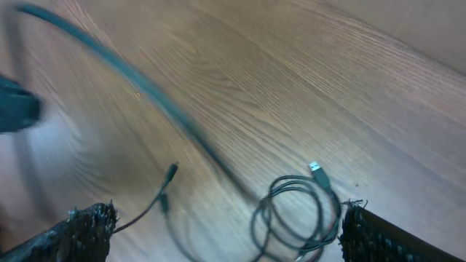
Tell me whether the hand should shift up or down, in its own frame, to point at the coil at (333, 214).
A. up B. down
B
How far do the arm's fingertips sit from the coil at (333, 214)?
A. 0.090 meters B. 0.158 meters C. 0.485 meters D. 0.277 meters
D
